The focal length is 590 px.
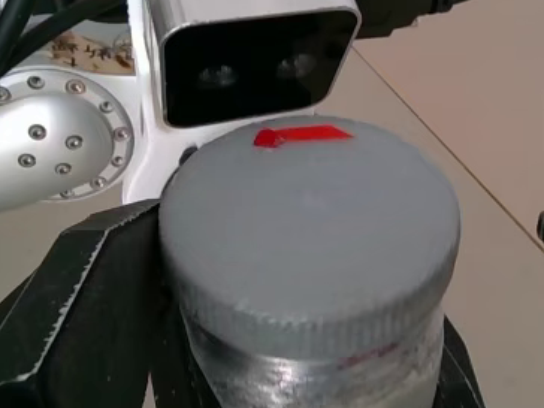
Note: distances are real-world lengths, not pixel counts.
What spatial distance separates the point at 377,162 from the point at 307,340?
0.121 ft

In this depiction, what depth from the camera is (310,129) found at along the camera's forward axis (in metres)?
0.112

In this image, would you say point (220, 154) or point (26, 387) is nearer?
point (26, 387)

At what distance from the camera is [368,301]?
0.243 ft

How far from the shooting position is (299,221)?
8.4cm

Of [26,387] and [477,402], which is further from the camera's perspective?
[477,402]

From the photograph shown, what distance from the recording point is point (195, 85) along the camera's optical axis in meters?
0.123

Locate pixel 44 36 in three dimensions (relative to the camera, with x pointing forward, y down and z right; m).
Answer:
(0.163, -0.046, -0.062)

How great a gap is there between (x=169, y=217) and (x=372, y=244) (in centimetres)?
2.9

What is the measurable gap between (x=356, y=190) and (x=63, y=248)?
4.3cm

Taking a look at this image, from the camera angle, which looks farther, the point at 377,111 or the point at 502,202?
the point at 377,111

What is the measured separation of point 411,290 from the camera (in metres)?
0.076

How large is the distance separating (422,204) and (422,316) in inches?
0.66

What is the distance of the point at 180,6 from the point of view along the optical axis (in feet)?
0.355

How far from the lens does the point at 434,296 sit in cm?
8.1

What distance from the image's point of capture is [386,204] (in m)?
0.088

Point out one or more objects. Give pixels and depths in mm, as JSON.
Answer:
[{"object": "lid", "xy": [310, 224], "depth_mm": 83}]

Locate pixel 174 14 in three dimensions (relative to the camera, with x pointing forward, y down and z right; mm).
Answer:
(108, -35, -18)
